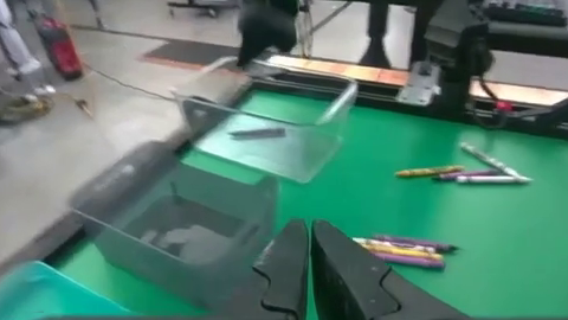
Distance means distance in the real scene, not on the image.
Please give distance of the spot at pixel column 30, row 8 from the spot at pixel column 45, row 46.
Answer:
0.99 m
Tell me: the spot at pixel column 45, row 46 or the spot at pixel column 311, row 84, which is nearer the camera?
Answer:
the spot at pixel column 311, row 84
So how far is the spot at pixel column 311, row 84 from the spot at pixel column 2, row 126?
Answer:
2.62 m
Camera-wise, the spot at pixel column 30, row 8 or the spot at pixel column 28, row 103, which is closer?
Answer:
the spot at pixel column 28, row 103
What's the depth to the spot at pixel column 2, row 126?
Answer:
2.51 m
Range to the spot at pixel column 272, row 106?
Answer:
0.71 m
